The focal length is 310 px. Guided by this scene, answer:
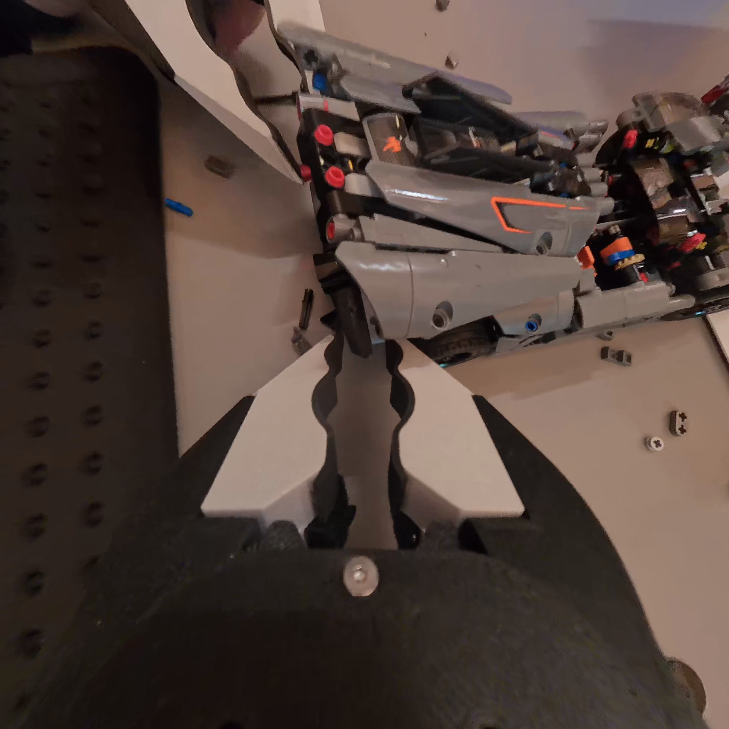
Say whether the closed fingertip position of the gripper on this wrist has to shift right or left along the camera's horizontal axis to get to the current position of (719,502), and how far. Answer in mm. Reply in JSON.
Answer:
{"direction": "right", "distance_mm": 196}

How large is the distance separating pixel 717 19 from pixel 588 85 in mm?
155

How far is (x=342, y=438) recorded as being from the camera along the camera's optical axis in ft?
0.551

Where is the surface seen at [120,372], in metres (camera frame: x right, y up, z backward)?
(-0.120, -0.004, -0.150)

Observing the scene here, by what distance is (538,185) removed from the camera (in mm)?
119

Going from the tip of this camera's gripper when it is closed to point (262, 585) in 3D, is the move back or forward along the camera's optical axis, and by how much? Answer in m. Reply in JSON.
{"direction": "back", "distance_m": 0.104}

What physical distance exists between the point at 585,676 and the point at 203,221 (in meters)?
0.241

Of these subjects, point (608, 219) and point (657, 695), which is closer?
point (657, 695)

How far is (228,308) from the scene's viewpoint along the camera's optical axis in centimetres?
18.1

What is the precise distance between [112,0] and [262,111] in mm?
106

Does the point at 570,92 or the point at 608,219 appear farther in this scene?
the point at 570,92

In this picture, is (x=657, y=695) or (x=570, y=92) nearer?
(x=657, y=695)

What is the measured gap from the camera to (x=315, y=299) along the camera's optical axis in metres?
0.186

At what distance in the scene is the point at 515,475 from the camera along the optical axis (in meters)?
0.070

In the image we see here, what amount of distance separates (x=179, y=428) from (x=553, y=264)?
0.191 m

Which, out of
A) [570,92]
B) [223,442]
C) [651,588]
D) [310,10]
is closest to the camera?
[223,442]

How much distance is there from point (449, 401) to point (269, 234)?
0.164m

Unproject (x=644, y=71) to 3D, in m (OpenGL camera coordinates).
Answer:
(0.225, 0.235, -0.246)

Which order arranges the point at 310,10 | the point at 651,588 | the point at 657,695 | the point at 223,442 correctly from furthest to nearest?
1. the point at 651,588
2. the point at 310,10
3. the point at 223,442
4. the point at 657,695

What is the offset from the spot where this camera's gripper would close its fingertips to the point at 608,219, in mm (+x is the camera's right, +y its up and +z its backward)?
(135, 66, -18)

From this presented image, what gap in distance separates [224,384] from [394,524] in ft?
0.390

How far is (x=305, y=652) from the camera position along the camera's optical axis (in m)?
0.042

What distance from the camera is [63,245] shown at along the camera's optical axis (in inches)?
6.37

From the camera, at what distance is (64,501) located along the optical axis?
134mm

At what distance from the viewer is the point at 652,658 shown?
4.5cm

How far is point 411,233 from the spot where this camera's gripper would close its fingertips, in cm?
6.6

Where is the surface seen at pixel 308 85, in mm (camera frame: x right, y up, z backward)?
(-20, 97, -107)
